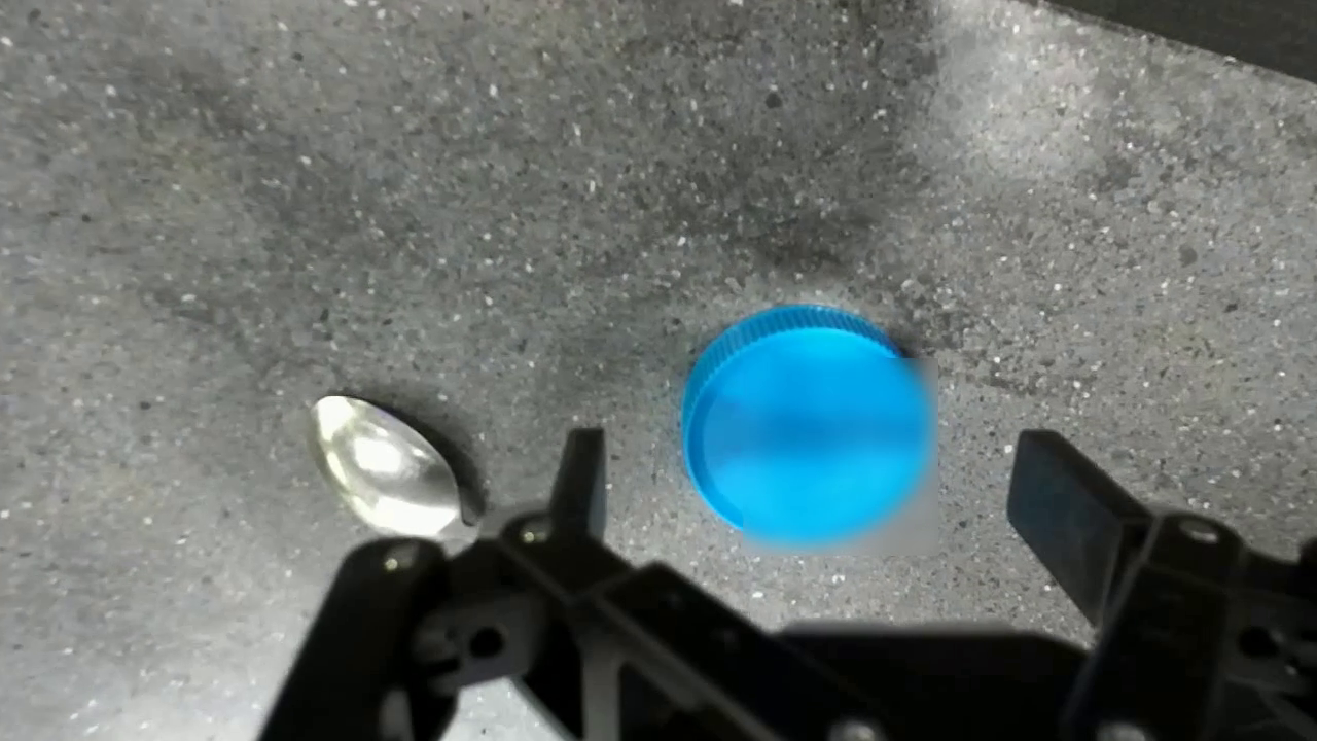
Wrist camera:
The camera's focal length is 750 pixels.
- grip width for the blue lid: 0.07 m
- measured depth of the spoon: 0.24 m
